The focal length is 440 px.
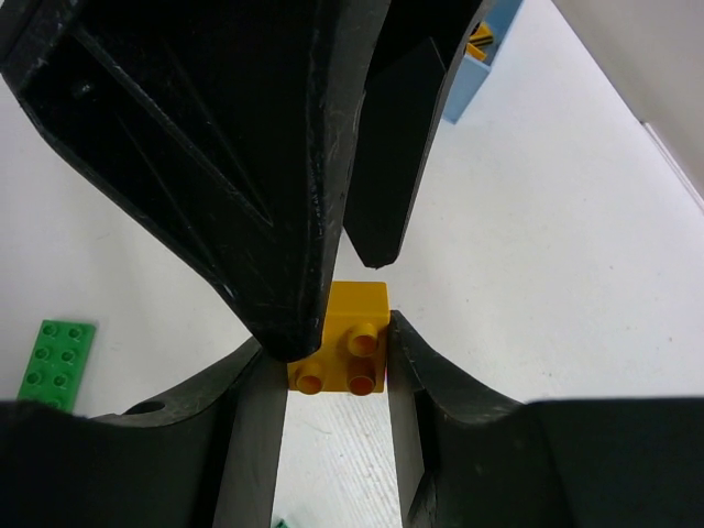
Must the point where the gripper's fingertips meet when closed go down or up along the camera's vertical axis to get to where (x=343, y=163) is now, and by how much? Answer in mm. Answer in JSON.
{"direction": "up", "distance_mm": 38}

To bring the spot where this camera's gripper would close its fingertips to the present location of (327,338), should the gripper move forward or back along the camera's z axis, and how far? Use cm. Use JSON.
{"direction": "back", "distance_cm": 2.0}

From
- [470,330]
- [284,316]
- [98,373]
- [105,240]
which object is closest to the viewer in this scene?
[284,316]

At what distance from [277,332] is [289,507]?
24.4cm

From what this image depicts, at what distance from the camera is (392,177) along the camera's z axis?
0.469 feet

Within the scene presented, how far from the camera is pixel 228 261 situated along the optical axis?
0.095m

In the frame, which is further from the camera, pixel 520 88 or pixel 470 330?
pixel 520 88

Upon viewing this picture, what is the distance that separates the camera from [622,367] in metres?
0.392

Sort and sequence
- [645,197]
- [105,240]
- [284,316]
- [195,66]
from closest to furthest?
[195,66] < [284,316] < [105,240] < [645,197]

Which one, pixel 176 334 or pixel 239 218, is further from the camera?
pixel 176 334

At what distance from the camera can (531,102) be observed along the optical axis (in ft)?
1.604

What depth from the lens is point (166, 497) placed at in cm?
5.7

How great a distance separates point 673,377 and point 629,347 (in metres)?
0.050

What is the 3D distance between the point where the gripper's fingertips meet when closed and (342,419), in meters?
0.198

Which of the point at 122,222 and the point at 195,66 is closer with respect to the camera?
the point at 195,66

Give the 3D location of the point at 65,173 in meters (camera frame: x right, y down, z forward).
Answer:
(-0.230, -0.075, 0.343)

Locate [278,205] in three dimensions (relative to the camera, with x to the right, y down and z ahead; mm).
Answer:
(-14, -12, 83)

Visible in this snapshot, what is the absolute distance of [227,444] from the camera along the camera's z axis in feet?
0.237

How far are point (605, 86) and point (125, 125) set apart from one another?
0.601 meters

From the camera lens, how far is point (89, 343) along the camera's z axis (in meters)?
0.301

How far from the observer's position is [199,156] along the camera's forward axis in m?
0.080

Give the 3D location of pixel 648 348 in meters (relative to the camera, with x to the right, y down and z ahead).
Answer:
(0.277, 0.076, 0.405)

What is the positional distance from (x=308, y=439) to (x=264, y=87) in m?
0.288

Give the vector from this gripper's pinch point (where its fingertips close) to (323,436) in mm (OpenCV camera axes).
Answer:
(-17, 104, 167)

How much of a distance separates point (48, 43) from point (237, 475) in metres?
0.077

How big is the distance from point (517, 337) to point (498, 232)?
0.101m

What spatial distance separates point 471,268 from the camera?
393 mm
